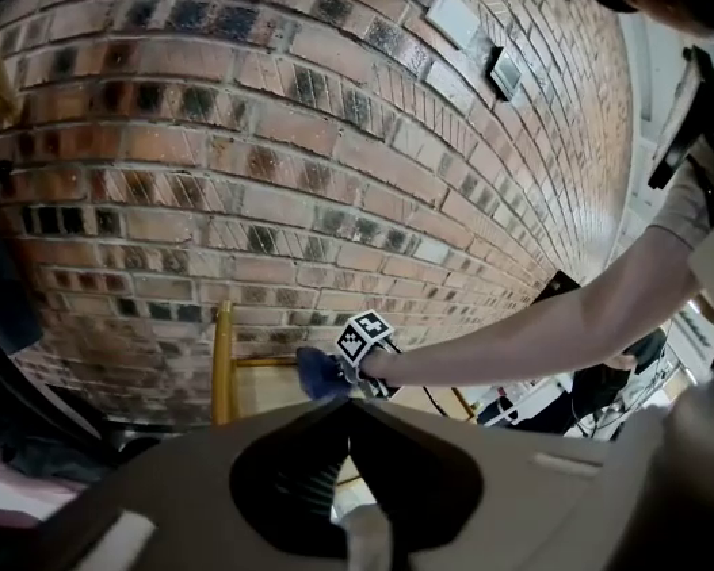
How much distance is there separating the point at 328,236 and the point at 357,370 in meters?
0.254

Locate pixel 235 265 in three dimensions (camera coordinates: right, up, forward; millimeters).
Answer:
(-211, 37, 325)

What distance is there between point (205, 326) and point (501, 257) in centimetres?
91.3

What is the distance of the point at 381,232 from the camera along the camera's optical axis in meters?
0.402

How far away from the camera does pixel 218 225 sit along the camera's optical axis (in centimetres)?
27.5

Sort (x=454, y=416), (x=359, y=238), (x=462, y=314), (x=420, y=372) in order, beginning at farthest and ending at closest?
(x=462, y=314), (x=454, y=416), (x=359, y=238), (x=420, y=372)

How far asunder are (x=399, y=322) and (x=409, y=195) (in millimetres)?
402

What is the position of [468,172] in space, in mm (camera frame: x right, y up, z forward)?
(235, 242, 383)

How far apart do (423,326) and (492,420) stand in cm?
127.0

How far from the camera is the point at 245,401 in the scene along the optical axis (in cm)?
33.5

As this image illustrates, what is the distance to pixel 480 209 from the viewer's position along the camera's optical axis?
46.4 centimetres

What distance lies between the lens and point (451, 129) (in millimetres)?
311

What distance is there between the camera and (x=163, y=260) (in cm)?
26.1

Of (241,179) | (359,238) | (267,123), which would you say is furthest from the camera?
(359,238)

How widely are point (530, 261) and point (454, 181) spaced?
73.7cm

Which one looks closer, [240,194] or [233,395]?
[240,194]

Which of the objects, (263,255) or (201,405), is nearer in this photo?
(263,255)

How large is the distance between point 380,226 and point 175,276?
386 millimetres

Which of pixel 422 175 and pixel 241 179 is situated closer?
pixel 241 179

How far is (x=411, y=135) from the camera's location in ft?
0.982

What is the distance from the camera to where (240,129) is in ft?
0.694

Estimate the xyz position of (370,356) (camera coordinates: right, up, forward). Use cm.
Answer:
(2.5, -12.9, 35.8)

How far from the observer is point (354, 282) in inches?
18.09
